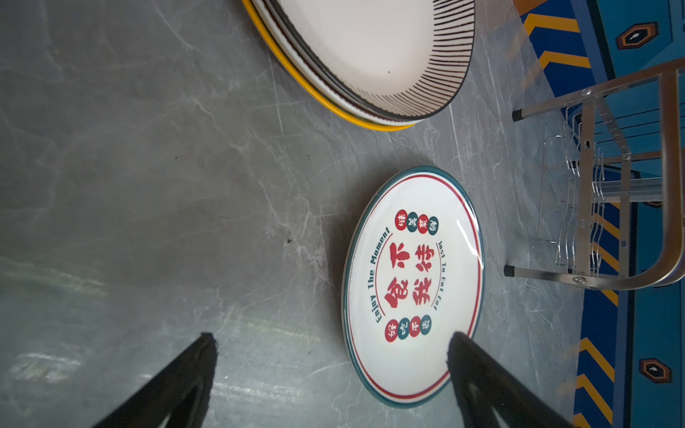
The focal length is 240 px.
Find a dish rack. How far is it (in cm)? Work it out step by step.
Location: (588, 190)
Endpoints: (594, 86), (594, 288)
Apparent size = 288 - 86 = 202 px
Real size ~ 24.3 cm
Distance = focal length * real size / apparent size = 240 * 24.3 / 202 = 28.9 cm
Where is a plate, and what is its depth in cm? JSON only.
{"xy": [415, 265], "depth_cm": 23.0}
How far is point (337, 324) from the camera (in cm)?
19.0
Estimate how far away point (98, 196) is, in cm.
11.6
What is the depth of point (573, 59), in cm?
45.3
